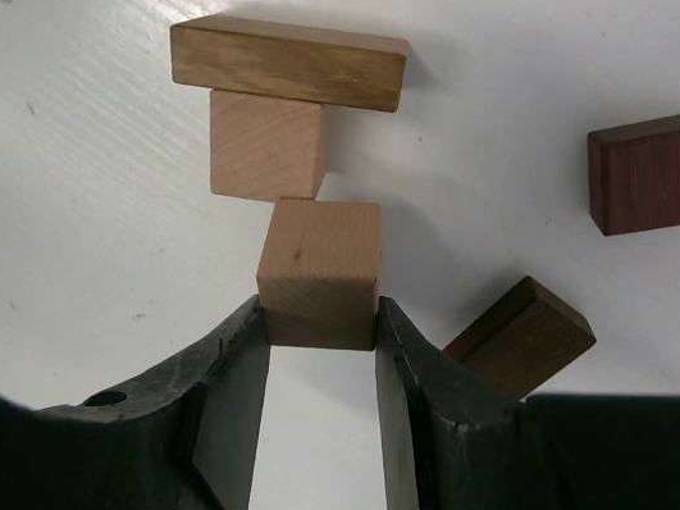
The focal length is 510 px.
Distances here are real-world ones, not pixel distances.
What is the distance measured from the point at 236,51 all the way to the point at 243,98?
0.012 metres

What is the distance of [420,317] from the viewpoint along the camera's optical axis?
193 millimetres

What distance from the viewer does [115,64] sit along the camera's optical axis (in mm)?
159

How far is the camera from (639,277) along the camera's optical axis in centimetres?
17.2

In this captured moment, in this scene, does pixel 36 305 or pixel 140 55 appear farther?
pixel 36 305

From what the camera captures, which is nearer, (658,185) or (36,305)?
(658,185)

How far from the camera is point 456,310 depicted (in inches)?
7.45

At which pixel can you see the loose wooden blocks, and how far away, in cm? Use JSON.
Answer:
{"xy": [267, 142], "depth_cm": 13.6}

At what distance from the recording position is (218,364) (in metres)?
0.093

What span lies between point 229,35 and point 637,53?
0.111 metres

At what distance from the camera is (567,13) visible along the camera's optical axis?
136 mm

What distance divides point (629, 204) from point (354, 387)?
126 mm

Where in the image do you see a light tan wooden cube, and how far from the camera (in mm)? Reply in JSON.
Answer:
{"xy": [319, 271], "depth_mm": 124}

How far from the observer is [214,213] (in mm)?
181

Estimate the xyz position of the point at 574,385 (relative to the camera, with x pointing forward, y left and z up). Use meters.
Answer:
(0.199, -0.093, -0.051)

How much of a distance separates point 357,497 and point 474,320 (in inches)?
4.77

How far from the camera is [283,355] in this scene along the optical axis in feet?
0.692

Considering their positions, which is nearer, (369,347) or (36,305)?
(369,347)

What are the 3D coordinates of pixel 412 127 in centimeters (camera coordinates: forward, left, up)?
(15.7, -2.3, 4.0)
